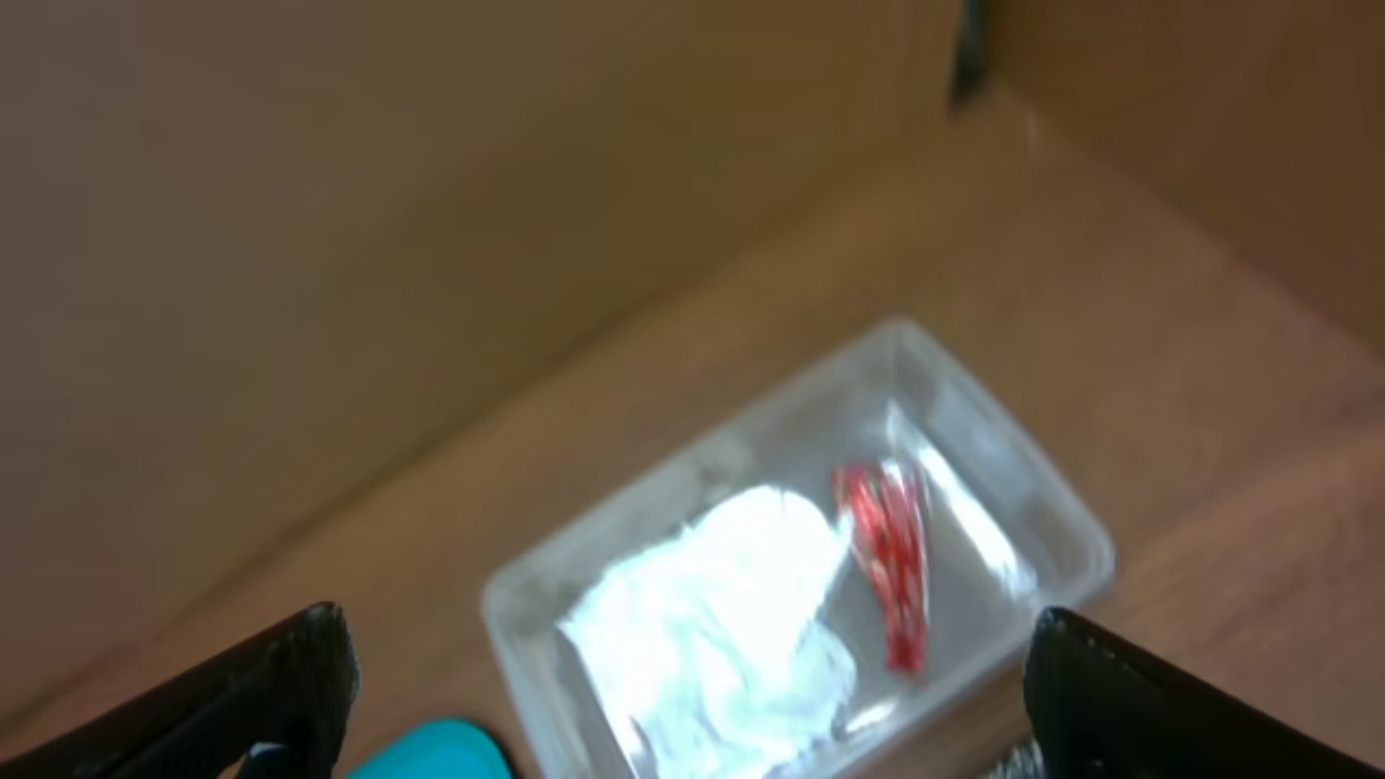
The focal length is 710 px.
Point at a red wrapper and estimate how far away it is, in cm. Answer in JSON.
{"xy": [881, 490], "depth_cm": 47.7}
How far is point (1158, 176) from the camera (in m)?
0.544
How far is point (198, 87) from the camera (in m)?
0.308
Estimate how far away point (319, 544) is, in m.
0.579
